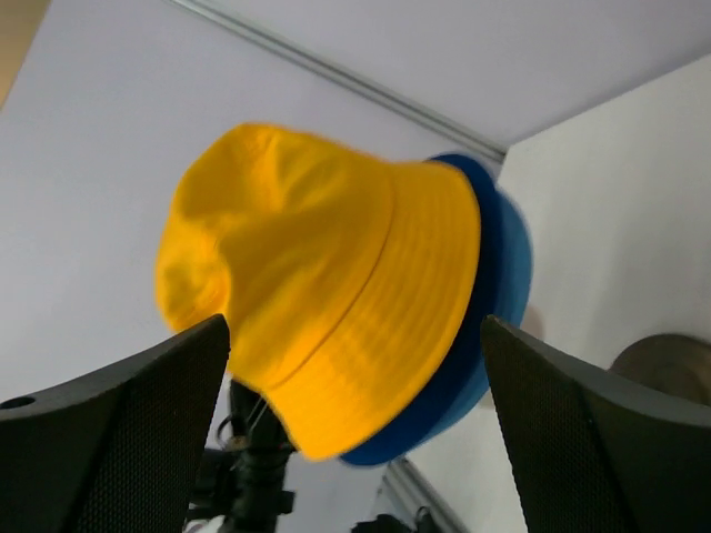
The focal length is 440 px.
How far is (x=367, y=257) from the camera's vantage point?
0.229 meters

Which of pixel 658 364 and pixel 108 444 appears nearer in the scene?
pixel 108 444

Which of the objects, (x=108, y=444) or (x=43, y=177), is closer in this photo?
(x=108, y=444)

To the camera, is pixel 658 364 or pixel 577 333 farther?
pixel 577 333

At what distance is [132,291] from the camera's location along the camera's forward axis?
81.5cm

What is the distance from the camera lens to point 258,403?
1.328ft

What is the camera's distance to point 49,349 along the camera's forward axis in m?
0.778

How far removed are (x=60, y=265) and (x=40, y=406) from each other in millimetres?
868

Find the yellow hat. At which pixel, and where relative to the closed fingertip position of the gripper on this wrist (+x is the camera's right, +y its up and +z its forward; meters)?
(322, 290), offset (-0.018, 0.006, 0.076)

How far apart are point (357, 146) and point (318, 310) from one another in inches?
30.23

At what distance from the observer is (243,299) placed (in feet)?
0.732

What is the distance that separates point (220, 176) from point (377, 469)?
2.744ft

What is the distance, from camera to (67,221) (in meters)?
0.787

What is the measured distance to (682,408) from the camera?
74 millimetres

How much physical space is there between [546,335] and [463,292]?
47.0 cm

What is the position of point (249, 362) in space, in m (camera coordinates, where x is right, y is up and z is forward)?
(-0.060, -0.050, 0.234)

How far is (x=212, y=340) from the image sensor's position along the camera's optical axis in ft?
0.427

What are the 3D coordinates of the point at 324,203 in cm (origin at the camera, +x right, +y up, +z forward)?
(-1.9, 3.5, 23.2)
